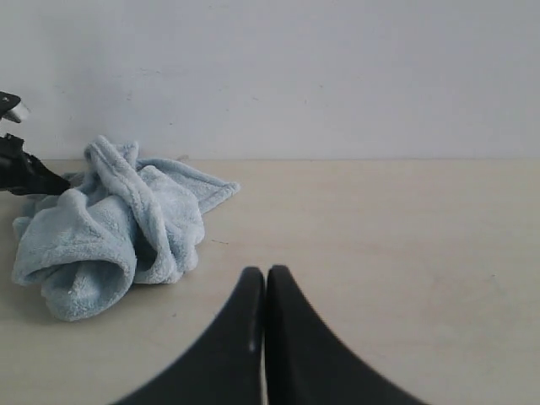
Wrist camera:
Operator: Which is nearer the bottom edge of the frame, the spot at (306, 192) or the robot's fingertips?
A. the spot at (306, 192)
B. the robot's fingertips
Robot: B
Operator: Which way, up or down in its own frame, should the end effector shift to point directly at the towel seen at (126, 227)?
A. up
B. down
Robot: B
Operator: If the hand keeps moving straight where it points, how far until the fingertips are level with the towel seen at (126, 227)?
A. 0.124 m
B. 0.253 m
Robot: B
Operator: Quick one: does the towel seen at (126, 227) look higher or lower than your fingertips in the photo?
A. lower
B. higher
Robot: B
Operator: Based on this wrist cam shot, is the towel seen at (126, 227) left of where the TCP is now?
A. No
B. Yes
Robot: B
